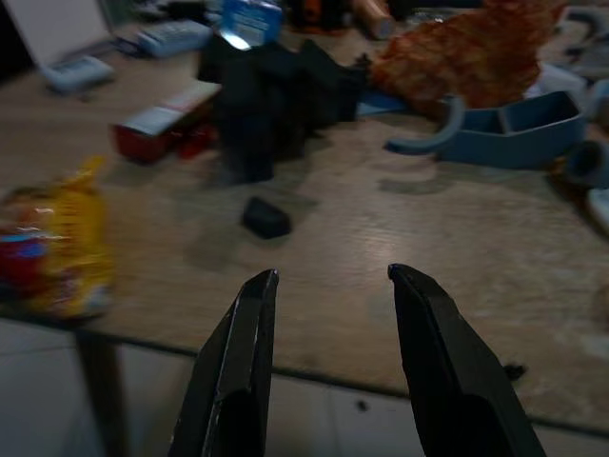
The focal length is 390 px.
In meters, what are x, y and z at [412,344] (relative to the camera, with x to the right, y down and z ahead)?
(0.025, 0.027, 0.089)

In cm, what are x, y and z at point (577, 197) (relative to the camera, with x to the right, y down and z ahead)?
(20.6, -2.2, 29.1)

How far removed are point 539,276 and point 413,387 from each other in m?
0.185

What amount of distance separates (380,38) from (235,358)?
0.653 m

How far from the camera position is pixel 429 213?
0.939 ft

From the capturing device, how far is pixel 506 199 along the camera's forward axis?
0.962ft

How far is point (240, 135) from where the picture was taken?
281 mm

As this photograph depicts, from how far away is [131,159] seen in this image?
0.355m

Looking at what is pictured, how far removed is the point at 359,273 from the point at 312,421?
29.24 inches

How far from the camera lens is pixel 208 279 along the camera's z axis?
0.794 ft

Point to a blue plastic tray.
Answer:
(519, 129)

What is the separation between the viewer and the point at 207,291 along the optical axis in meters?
0.234

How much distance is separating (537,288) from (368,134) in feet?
0.728

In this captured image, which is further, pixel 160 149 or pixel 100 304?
pixel 160 149

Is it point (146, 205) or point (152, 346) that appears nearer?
point (152, 346)

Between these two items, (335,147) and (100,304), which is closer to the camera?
(100,304)

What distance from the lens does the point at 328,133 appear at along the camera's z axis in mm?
397

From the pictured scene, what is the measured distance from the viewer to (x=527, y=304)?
217mm

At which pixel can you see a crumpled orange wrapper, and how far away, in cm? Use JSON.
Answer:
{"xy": [475, 52], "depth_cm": 33.7}
